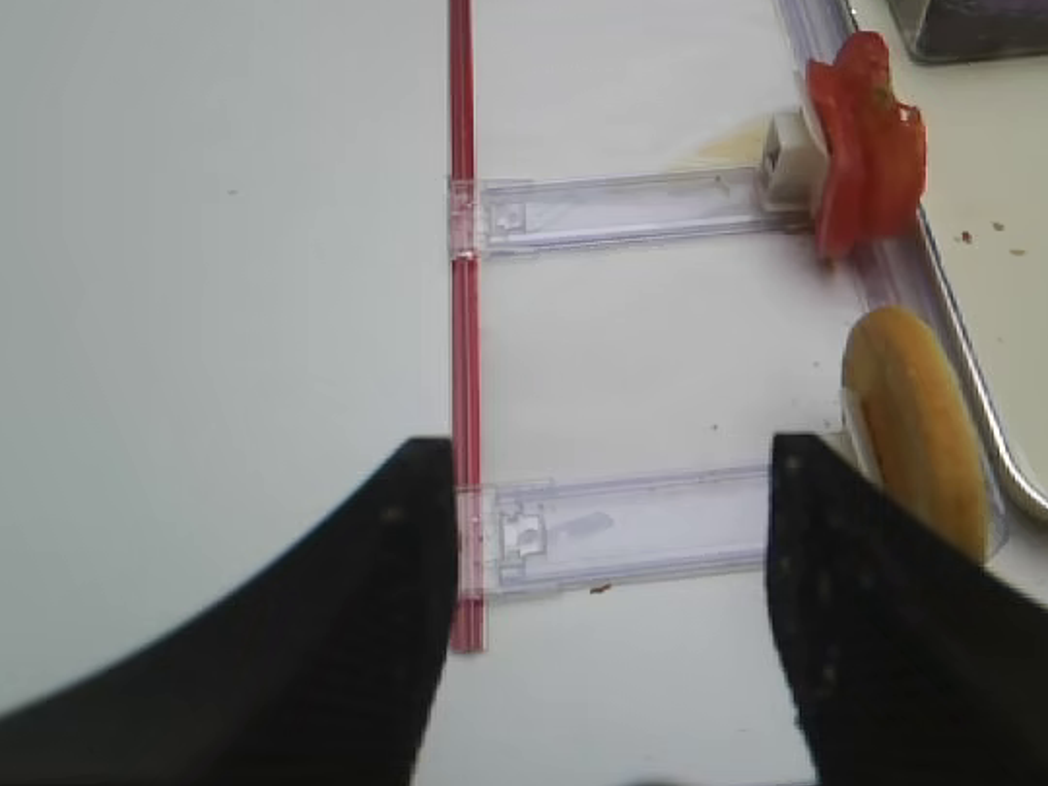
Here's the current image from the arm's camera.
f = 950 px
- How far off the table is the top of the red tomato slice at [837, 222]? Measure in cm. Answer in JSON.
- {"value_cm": 5.7}
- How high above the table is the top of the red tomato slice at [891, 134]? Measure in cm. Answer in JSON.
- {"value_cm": 6.2}
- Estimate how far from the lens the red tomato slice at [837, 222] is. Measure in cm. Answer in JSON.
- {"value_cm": 35.7}
